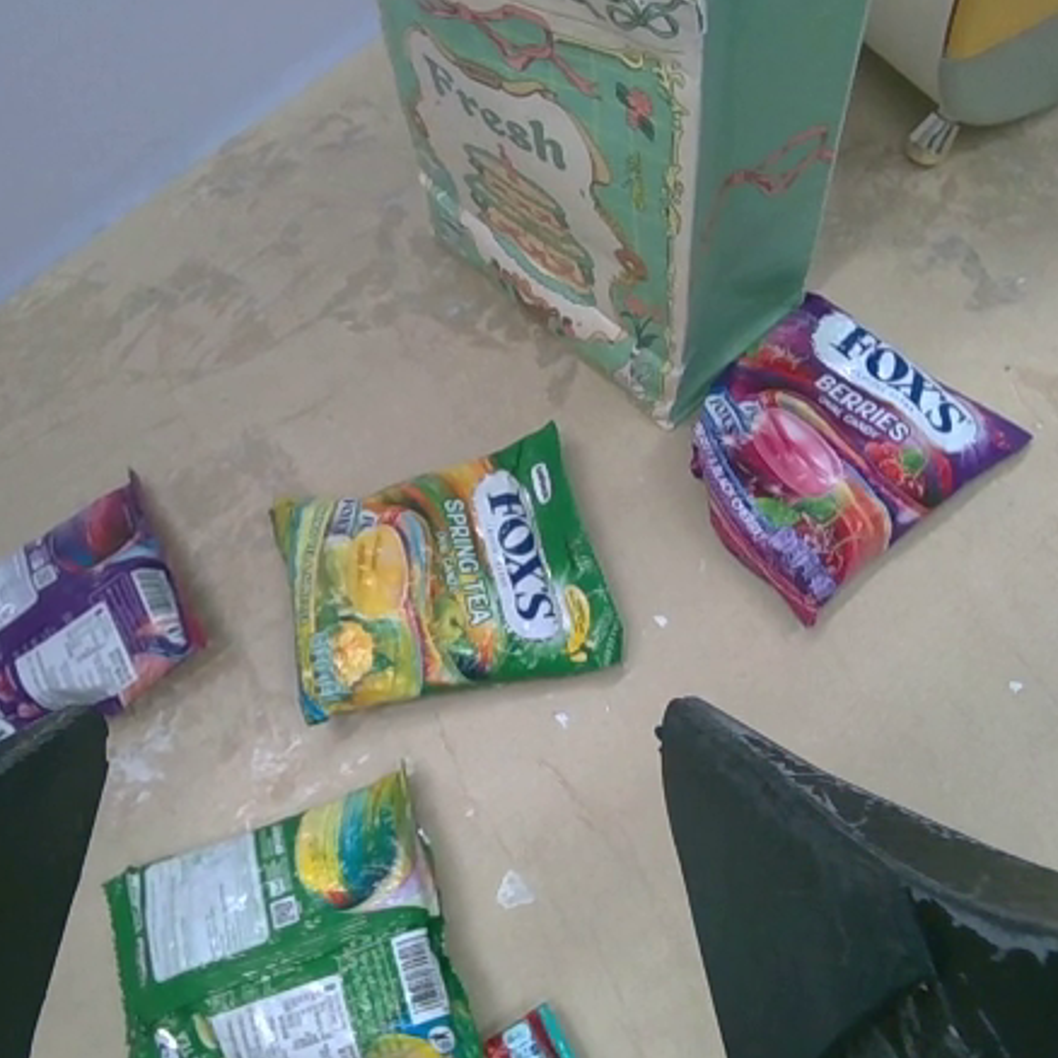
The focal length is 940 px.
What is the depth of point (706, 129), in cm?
33.7
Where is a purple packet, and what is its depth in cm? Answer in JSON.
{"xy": [73, 621], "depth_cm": 49.9}
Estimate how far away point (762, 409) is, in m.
0.472
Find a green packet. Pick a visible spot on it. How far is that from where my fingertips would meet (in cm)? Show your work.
Where the fingertips would meet: at (380, 722), depth: about 14.8 cm
Green packet: at (288, 984), depth: about 40.5 cm
Forward = object depth - fingertip depth = 40.5 - 14.8 = 25.7 cm
Right of the fingertips: about -5.4 cm
Down from the fingertips: about 15.7 cm
Straight-line distance = sqrt(forward^2 + right^2 + down^2) = sqrt(25.7^2 + (-5.4)^2 + 15.7^2) = 30.6 cm
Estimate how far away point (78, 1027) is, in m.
0.445
